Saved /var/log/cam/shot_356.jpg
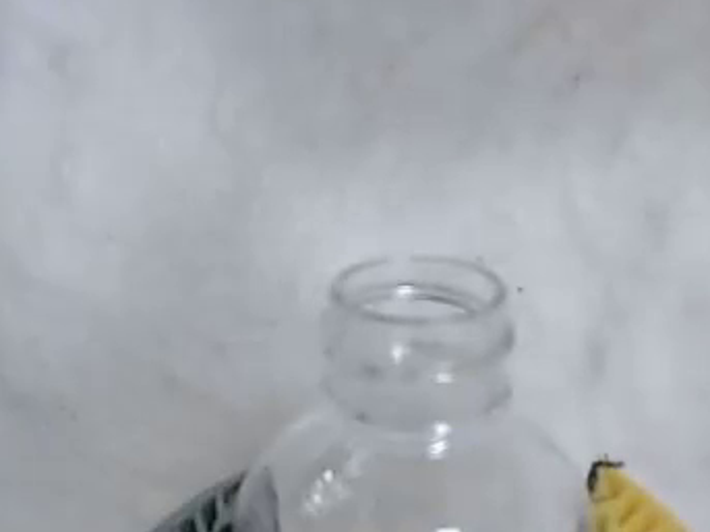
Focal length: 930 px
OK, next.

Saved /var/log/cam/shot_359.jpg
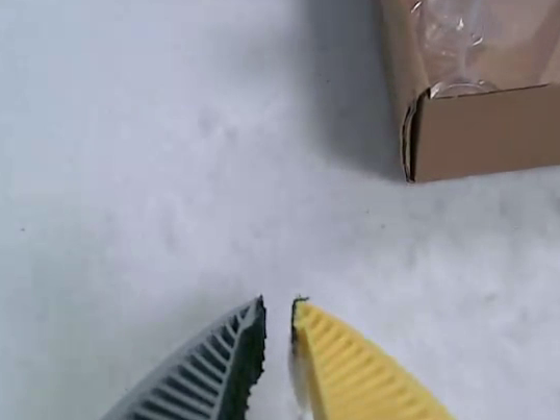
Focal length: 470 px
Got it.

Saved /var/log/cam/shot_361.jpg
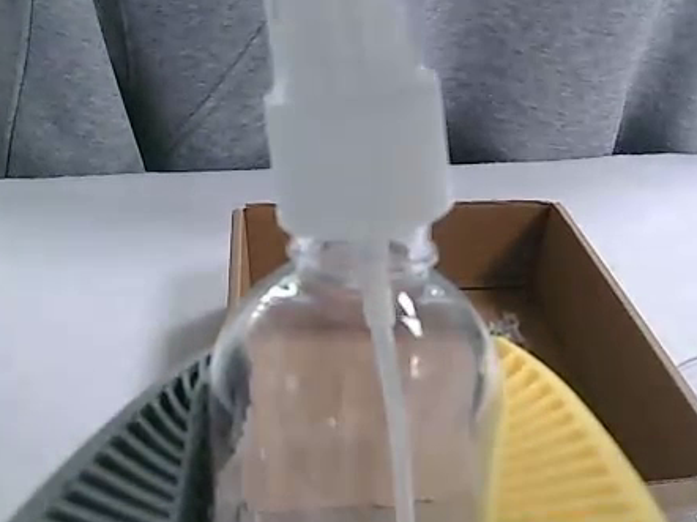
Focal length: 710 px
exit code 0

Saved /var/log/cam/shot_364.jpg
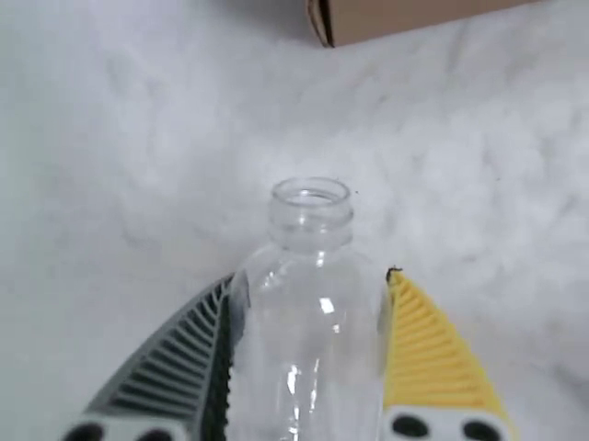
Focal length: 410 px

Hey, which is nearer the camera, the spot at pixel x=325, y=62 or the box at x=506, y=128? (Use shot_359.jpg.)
Pretty sure it's the box at x=506, y=128.
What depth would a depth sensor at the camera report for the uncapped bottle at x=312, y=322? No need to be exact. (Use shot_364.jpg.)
Roughly 14 cm.
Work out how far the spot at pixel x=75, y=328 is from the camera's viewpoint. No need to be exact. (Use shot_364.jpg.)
Maybe 17 cm.
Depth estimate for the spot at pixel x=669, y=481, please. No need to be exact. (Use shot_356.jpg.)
14 cm.
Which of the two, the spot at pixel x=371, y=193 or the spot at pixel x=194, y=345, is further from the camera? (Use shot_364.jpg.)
Farther: the spot at pixel x=371, y=193
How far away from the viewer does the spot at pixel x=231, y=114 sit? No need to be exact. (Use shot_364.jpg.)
Estimated at 15 cm.
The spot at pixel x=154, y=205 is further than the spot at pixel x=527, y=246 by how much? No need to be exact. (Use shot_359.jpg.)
The spot at pixel x=154, y=205 is farther by 4 cm.
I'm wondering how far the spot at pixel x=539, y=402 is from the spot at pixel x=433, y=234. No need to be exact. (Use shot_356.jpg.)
roughly 3 cm
